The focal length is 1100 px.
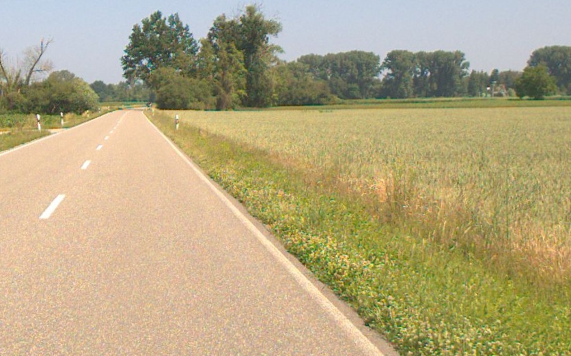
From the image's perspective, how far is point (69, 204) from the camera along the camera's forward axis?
55.3 feet

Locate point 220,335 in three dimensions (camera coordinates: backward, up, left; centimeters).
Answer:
(-751, -102, 44)

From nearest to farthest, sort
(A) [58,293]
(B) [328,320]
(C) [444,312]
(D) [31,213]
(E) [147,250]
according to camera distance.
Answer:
1. (C) [444,312]
2. (B) [328,320]
3. (A) [58,293]
4. (E) [147,250]
5. (D) [31,213]

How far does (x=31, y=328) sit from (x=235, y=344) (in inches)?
58.1

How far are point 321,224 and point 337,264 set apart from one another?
2.48 meters

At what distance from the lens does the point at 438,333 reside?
7.12 m

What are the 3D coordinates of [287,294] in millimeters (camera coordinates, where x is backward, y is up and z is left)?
(-9286, -926, -8)

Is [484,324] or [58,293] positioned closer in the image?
[484,324]

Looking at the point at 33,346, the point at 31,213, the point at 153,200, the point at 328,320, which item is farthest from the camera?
the point at 153,200

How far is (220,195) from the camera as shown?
19.3 meters

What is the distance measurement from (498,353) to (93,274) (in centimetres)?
471

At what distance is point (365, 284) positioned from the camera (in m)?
9.35

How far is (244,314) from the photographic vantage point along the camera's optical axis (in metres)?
8.32

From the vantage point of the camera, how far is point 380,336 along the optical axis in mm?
7690

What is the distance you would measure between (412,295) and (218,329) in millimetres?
1544

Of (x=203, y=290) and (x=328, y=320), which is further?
(x=203, y=290)

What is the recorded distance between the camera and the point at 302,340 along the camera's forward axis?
24.5ft

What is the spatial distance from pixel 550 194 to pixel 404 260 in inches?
406

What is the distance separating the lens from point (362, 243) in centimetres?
1036

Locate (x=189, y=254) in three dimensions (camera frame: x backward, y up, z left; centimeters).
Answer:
(-1155, -76, 100)

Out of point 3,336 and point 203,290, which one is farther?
point 203,290

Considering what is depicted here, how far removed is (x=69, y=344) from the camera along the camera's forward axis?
23.3 ft

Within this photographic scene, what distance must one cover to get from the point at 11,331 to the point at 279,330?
1.87m
